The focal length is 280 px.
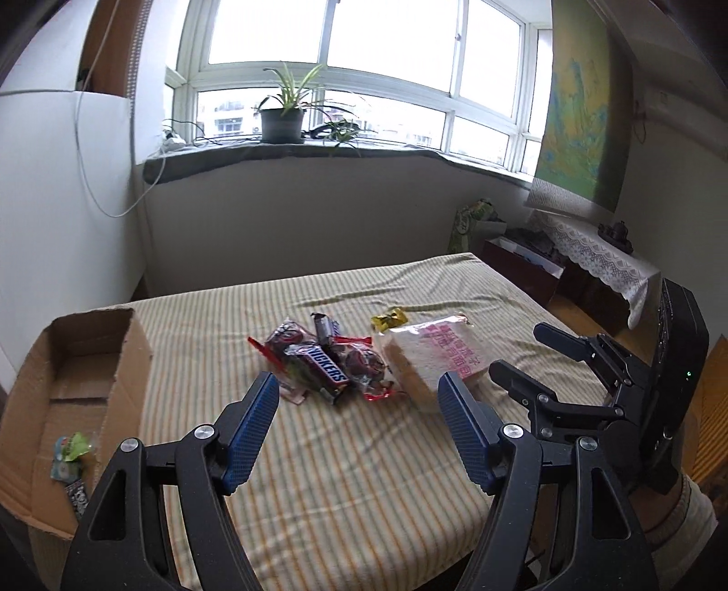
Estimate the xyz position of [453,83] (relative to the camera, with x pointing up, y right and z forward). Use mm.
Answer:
(1446, 624, 1347)

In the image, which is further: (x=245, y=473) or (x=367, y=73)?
(x=367, y=73)

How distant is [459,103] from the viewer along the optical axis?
1.440m

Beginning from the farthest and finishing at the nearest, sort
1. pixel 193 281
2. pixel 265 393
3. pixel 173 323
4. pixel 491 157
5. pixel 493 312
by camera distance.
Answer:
pixel 491 157 > pixel 193 281 > pixel 493 312 > pixel 173 323 > pixel 265 393

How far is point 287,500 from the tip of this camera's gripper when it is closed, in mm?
135

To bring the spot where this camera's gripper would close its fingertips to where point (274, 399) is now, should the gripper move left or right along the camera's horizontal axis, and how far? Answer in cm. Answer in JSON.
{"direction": "left", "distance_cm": 3.6}

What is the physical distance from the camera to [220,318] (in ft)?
1.121

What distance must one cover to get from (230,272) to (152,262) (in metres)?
0.263

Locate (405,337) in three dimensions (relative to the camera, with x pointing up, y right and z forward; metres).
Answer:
(-0.035, 0.047, 0.280)

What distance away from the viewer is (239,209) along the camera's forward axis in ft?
2.320

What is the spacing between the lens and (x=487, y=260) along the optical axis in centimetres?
92.2

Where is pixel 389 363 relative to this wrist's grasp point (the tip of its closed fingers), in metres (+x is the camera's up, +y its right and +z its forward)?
(-0.025, 0.030, 0.144)

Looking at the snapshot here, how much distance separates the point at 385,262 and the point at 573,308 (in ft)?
2.996

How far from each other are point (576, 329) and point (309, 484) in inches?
45.23

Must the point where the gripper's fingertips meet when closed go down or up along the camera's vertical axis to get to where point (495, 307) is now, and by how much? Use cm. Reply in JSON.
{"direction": "up", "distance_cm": 2.7}

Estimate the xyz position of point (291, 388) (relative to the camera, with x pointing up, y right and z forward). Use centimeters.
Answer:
(-8.6, -6.8, 26.5)

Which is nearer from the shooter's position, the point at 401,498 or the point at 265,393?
the point at 265,393

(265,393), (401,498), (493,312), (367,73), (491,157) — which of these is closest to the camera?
(265,393)

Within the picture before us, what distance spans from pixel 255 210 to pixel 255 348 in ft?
1.812

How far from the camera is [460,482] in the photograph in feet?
0.639

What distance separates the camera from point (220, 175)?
2.086 ft

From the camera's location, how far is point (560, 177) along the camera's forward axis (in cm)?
105.6

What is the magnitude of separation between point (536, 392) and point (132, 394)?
0.331 m

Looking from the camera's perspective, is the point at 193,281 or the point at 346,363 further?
the point at 193,281

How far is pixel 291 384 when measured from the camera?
0.881ft

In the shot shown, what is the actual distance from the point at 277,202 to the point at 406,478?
0.744 m

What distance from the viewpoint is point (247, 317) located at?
0.351 m
